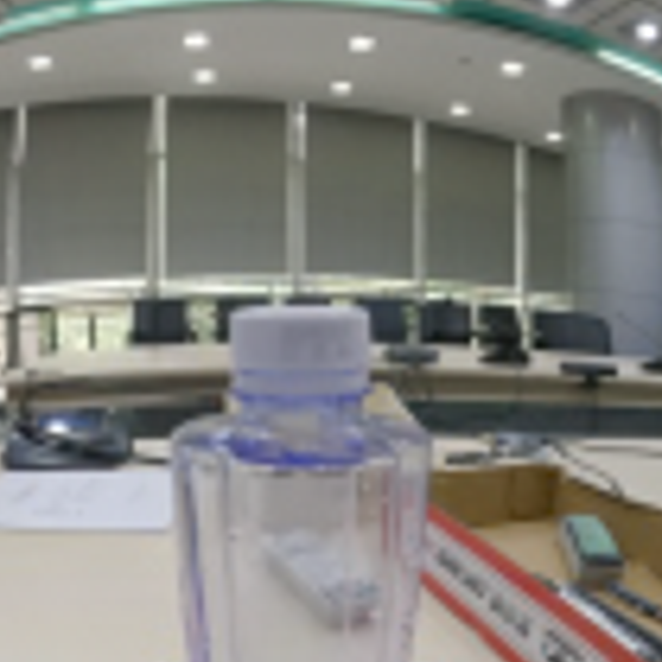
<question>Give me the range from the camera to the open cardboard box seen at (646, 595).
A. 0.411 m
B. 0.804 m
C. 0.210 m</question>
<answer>A. 0.411 m</answer>
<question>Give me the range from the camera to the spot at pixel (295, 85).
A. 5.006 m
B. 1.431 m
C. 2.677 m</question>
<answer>A. 5.006 m</answer>
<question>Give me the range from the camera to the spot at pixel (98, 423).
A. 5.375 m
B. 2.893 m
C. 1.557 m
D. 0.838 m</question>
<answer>D. 0.838 m</answer>
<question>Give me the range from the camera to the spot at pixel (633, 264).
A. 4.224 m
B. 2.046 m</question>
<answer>A. 4.224 m</answer>
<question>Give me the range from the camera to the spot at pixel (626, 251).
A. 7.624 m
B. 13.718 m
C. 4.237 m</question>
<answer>C. 4.237 m</answer>
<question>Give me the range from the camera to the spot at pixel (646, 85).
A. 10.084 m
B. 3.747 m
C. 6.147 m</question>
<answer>B. 3.747 m</answer>
